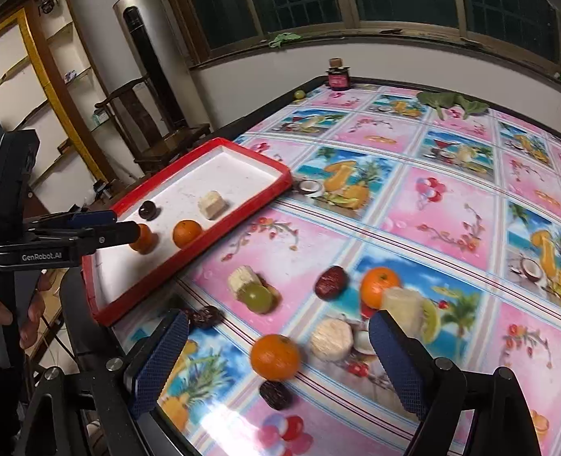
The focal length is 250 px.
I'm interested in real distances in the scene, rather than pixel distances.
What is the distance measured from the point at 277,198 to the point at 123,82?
77.64 inches

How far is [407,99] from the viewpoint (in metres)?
0.474

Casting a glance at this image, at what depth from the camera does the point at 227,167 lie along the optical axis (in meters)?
0.397

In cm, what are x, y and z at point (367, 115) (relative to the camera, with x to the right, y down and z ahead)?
(17.3, -22.7, 44.3)

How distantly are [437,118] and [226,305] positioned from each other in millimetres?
498

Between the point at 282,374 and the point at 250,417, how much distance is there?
48 millimetres

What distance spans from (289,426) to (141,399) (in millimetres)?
129

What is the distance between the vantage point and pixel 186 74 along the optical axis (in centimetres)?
164.6

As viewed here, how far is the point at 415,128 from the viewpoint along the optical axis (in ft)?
1.220

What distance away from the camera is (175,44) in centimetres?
146.0

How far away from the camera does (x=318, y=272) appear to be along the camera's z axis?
0.746ft

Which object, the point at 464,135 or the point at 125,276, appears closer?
the point at 125,276

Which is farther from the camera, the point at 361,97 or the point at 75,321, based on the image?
the point at 361,97

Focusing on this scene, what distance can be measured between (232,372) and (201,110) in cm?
214.3

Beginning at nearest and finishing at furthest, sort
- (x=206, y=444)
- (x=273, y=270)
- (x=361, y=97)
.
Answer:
1. (x=206, y=444)
2. (x=273, y=270)
3. (x=361, y=97)

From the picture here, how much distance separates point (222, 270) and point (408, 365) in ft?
0.706

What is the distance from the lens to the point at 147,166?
1.464 meters

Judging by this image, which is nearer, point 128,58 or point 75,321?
point 75,321

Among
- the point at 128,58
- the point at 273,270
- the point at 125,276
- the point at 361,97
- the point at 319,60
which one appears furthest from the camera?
the point at 128,58

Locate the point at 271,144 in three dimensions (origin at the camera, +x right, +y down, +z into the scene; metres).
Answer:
(-0.016, -0.151, 0.432)

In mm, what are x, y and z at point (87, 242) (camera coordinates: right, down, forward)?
(-138, 8, 139)

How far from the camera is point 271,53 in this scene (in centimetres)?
135.0

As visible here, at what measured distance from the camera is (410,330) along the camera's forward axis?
5.65 inches
